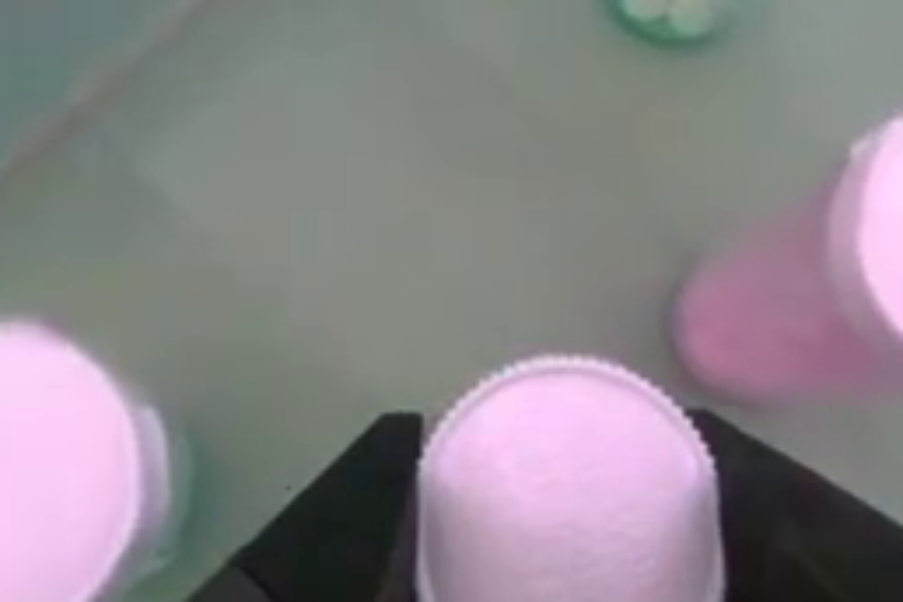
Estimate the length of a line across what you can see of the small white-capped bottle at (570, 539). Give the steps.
True span ≈ 2.3 cm
Edges: (419, 550), (723, 529)
Apparent span = √((723 - 419)² + (550 - 529)²) = 305 px
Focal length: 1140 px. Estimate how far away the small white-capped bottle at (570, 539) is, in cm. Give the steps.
Distance from the camera = focal length · true span / apparent span = 1140 · 2.3 / 305 = 8.6 cm
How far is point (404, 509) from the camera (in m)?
0.085
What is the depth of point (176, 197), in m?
0.150
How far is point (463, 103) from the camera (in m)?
0.156
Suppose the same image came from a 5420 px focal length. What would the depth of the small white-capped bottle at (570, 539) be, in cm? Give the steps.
Distance from the camera = focal length · true span / apparent span = 5420 · 2.3 / 305 = 40.9 cm
